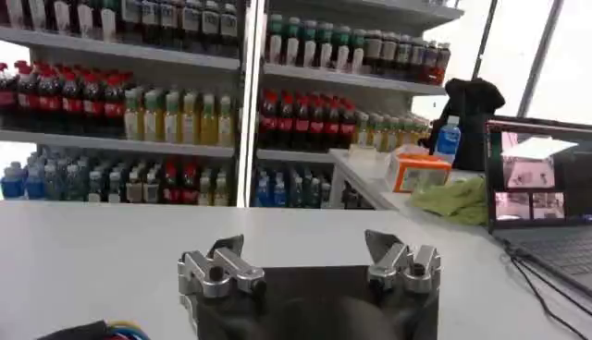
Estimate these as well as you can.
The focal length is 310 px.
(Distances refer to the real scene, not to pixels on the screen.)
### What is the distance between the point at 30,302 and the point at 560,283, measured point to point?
Approximately 0.710 metres.

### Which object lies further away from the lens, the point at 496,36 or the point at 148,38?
The point at 496,36.

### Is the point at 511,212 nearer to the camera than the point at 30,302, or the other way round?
The point at 30,302.

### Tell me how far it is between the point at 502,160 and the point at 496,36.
Approximately 1.847 metres.

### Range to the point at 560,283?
Approximately 0.478 metres.

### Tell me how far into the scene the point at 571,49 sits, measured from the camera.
Approximately 2.138 metres.

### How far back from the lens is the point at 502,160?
Approximately 0.639 metres.

